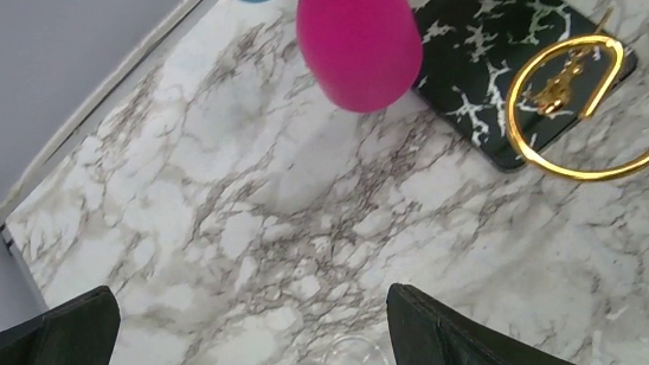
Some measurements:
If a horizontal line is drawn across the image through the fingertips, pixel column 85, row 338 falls below it.
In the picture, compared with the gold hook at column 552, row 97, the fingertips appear lower.
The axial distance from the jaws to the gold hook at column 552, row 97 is 10.4 in.
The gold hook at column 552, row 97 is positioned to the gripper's right.
